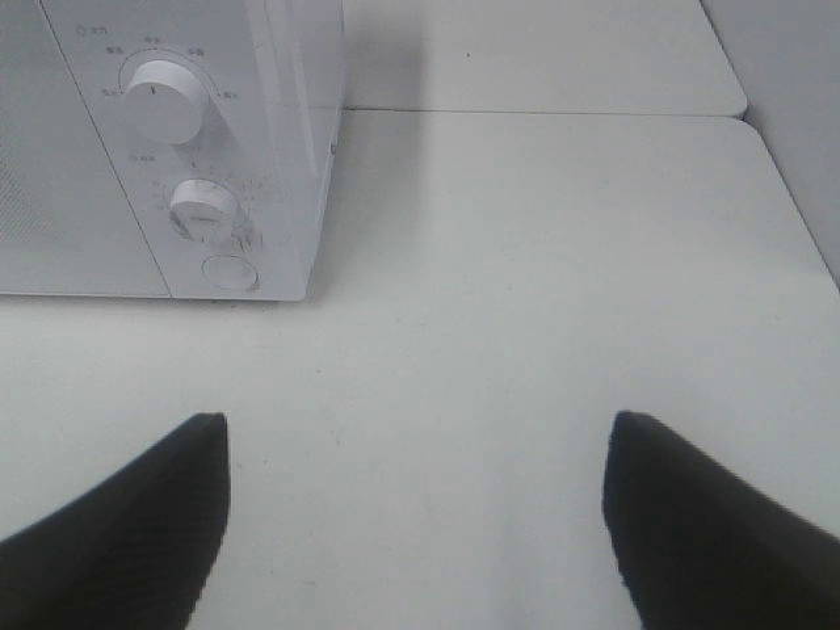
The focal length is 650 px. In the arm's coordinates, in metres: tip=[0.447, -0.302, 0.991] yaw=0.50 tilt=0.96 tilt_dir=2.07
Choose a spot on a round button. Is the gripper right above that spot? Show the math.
Round button: at (164, 99)
Spot straight below the gripper: below the picture
Offset right in the picture ~ -0.116 m
Offset up in the picture ~ 0.208 m
Picture right, in the arm's axes = (cos(yaw), sin(yaw)) = (cos(0.50), sin(0.50)) = (0.878, 0.479)
Picture up, in the arm's axes = (-sin(yaw), cos(yaw)) = (-0.479, 0.878)
Move = offset right * picture right + offset up * picture up = -0.116 * (0.878, 0.479) + 0.208 * (-0.479, 0.878) = (-0.201, 0.127) m
Target = tip + move = (0.447, -0.302) + (-0.201, 0.127) = (0.246, -0.175) m
Length of the move = sqrt((-0.201)**2 + 0.127**2) = 0.238 m
Lined up (within 0.02 m)? 0.238 >= 0.02, so no
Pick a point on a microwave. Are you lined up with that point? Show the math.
Microwave: at (171, 125)
Spot straight below the gripper: below the picture
Offset right in the picture ~ -0.117 m
Offset up in the picture ~ 0.207 m
Picture right, in the arm's axes = (cos(yaw), sin(yaw)) = (cos(0.50), sin(0.50)) = (0.878, 0.479)
Picture up, in the arm's axes = (-sin(yaw), cos(yaw)) = (-0.479, 0.878)
Move = offset right * picture right + offset up * picture up = -0.117 * (0.878, 0.479) + 0.207 * (-0.479, 0.878) = (-0.202, 0.126) m
Target = tip + move = (0.447, -0.302) + (-0.202, 0.126) = (0.245, -0.176) m
Length of the move = sqrt((-0.202)**2 + 0.126**2) = 0.238 m
Lined up (within 0.02 m)? 0.238 >= 0.02, so no
